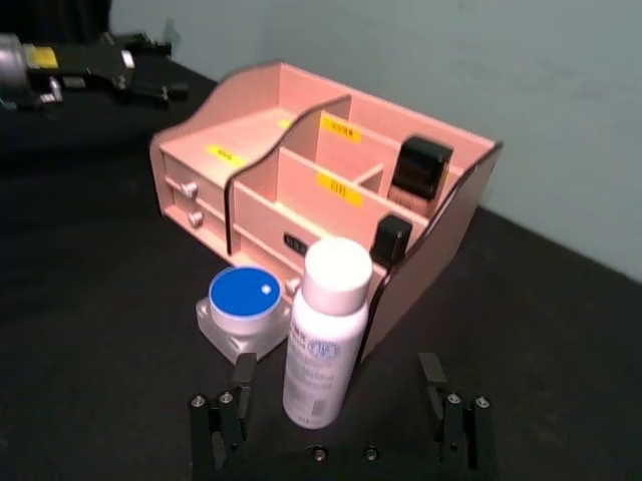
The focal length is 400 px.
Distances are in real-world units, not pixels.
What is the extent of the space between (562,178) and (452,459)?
18.15 inches

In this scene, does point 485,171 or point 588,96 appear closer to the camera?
point 485,171

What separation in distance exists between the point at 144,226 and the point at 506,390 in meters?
0.378

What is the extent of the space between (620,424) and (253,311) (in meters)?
0.298

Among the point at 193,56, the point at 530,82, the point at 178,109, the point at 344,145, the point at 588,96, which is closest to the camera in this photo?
the point at 344,145

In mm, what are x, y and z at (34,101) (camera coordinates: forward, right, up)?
(394, -285, 140)

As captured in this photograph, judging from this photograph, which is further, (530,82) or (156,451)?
(530,82)

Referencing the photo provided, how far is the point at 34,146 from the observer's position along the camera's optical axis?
51.8cm

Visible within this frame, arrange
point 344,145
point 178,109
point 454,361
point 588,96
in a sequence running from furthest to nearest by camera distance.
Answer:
point 178,109, point 588,96, point 344,145, point 454,361

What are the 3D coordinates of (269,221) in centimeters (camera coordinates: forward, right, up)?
(33.4, -4.1, 1.6)

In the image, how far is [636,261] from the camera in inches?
18.30

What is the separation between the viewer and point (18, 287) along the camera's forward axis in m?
0.342

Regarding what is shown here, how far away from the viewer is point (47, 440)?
0.827 feet

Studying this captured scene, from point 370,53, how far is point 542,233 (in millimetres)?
340

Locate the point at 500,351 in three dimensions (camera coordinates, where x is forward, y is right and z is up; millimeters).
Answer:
(346, 160, -97)

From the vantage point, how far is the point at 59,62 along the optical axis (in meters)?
0.388

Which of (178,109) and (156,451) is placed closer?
(156,451)

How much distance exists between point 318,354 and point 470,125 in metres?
0.414

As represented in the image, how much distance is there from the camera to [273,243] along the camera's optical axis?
1.130 feet

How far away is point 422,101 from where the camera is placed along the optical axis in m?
0.538

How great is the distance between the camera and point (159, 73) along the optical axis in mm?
779

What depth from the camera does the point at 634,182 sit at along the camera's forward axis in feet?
1.411

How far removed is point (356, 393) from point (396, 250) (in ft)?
0.389
